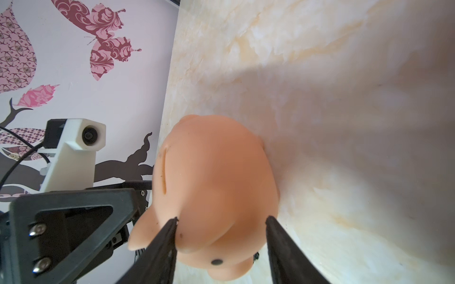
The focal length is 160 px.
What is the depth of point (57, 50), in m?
0.370
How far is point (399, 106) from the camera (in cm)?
10.0
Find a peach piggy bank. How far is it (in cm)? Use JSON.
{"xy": [221, 237], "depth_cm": 8.8}
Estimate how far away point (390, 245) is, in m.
0.097
